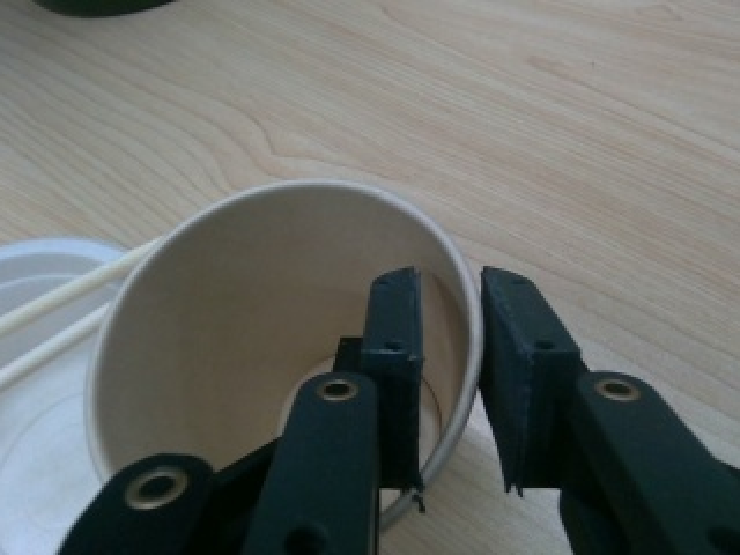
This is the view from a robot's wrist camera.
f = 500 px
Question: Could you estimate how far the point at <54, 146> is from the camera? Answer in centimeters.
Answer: Approx. 27.4 centimeters.

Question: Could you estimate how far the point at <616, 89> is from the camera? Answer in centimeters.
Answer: Approx. 21.9 centimeters.

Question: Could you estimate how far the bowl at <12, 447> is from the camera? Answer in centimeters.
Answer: Approx. 19.3 centimeters.

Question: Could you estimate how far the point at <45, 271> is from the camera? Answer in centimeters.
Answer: Approx. 18.3 centimeters.

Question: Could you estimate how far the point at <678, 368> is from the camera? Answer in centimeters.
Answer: Approx. 15.7 centimeters.

